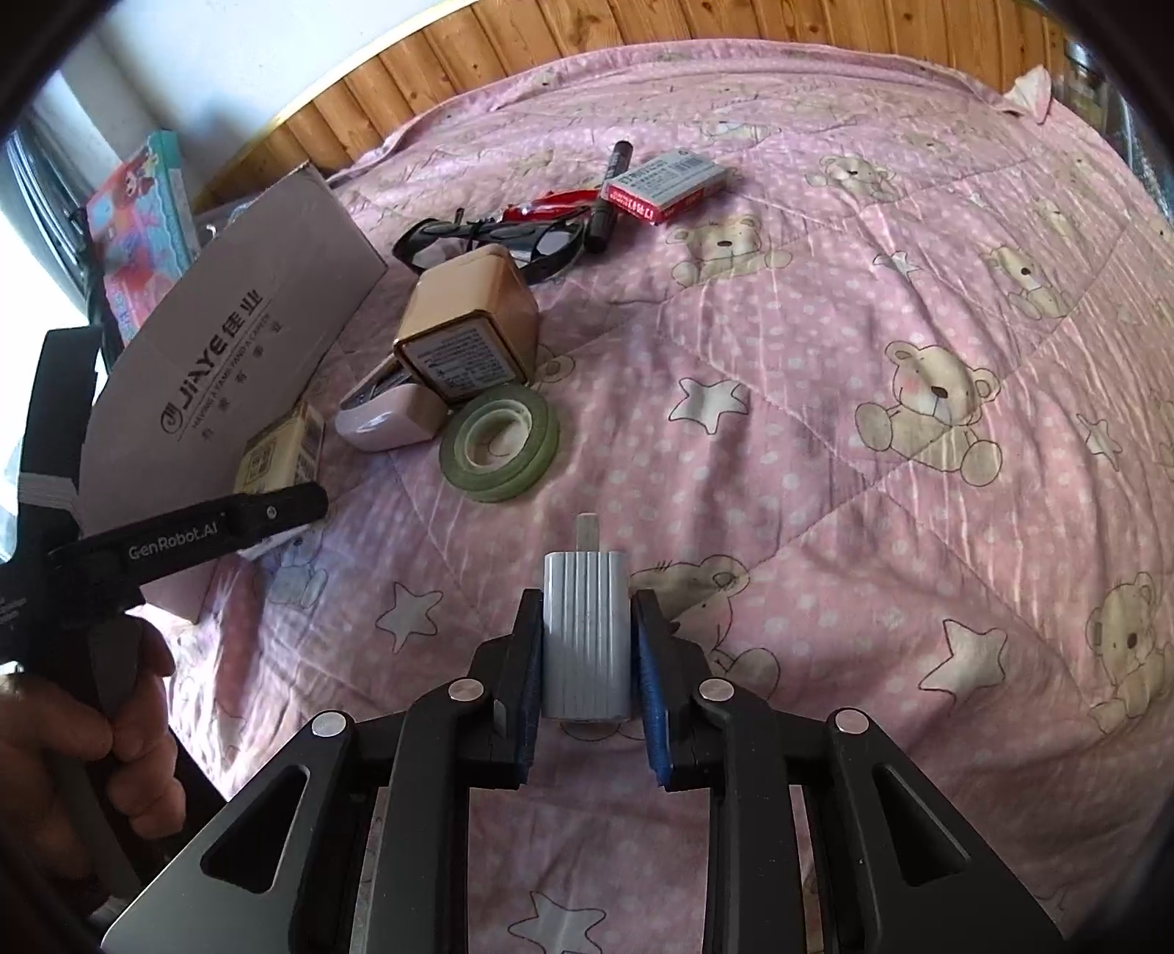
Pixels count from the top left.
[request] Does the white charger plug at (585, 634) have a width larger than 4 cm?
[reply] No
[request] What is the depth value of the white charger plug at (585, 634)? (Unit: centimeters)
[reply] ~10.1 cm
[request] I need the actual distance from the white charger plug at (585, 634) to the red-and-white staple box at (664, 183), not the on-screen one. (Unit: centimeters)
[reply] ~23.2 cm
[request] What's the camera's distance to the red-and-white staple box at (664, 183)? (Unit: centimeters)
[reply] ~20.6 cm
